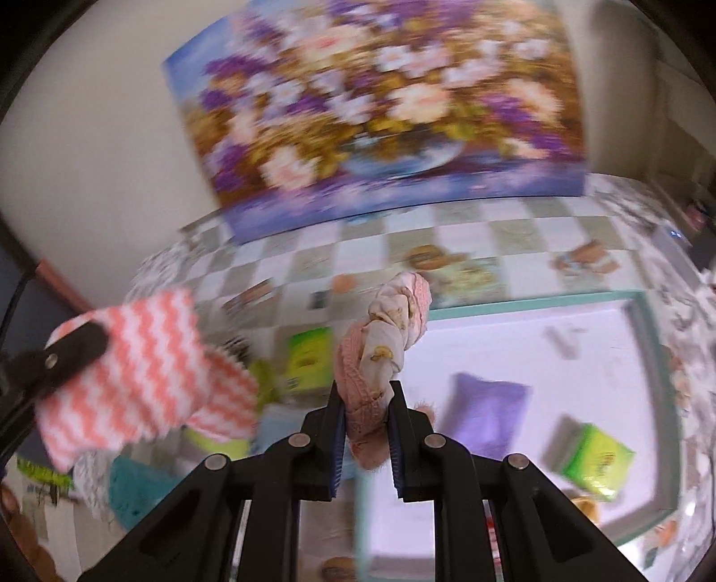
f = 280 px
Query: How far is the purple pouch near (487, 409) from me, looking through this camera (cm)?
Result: I'd estimate 19.0 cm.
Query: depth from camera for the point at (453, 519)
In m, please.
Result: 0.046 m from the camera.
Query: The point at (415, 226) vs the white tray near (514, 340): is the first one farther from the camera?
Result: yes
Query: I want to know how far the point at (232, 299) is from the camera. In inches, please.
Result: It's 15.0 in away.
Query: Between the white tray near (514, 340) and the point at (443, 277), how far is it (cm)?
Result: It's about 10.5 cm.
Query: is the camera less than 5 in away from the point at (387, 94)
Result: no
